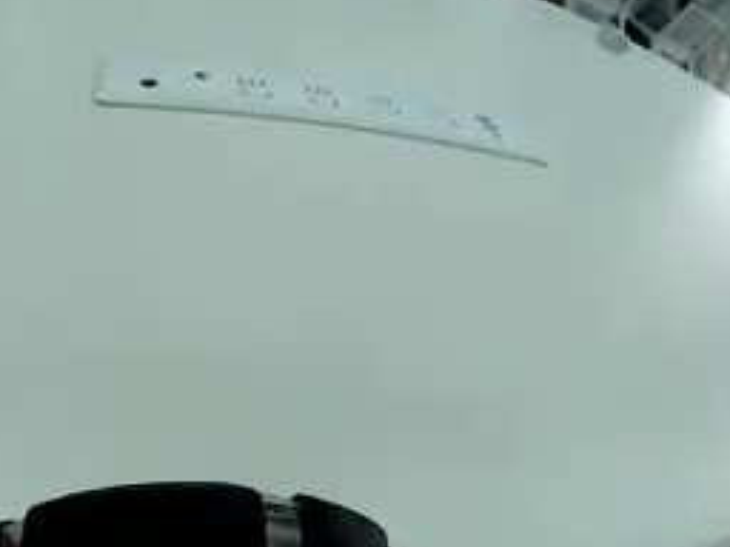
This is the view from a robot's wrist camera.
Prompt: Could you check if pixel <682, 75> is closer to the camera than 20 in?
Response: no

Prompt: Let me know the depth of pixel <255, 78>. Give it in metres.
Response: approx. 0.36 m

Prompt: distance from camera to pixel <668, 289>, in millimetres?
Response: approx. 360 mm

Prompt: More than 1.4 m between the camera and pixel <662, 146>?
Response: no

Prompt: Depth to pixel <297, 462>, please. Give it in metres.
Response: approx. 0.18 m

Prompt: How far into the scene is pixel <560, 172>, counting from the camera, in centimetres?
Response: approx. 42 cm

